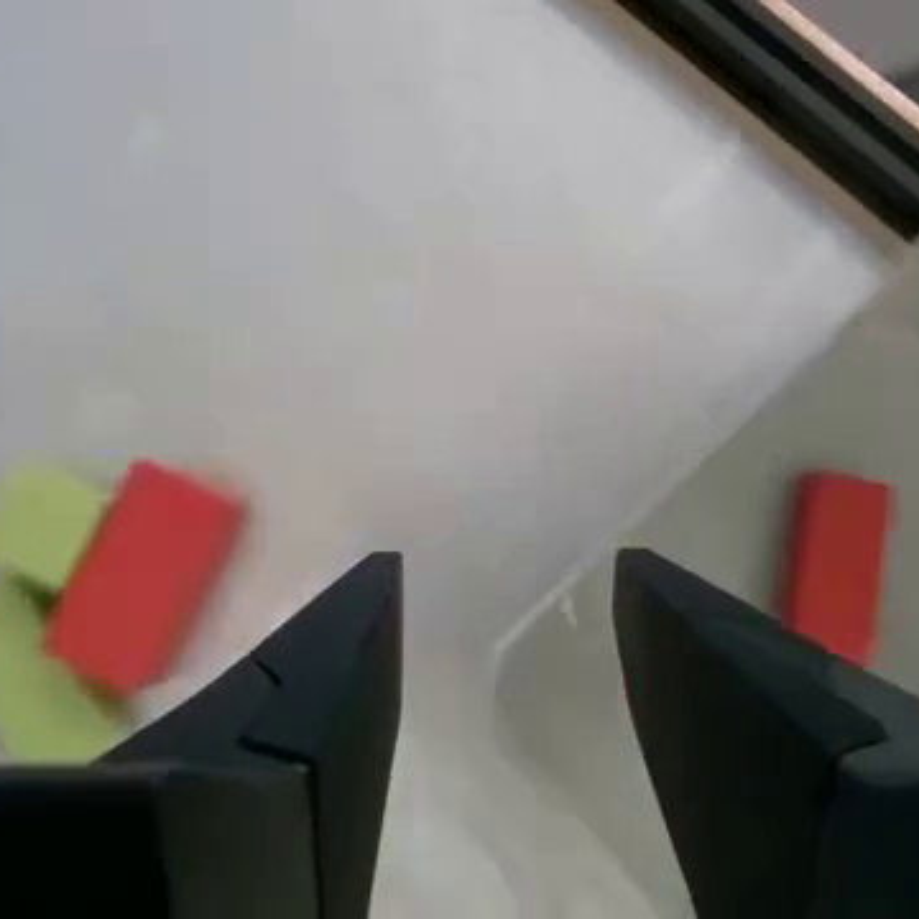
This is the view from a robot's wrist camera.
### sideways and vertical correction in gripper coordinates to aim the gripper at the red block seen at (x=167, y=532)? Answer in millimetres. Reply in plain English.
It's 90 millimetres to the left and 47 millimetres down in the gripper's frame.

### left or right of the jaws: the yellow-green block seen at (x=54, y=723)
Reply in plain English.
Left, no doubt.

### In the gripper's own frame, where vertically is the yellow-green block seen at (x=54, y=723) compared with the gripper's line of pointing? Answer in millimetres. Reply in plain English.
Roughly 102 millimetres down.

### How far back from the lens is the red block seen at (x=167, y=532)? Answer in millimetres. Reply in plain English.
It's roughly 233 millimetres from the lens.

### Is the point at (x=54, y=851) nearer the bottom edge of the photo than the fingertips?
Yes.

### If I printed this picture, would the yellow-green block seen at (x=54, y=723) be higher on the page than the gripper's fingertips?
No.

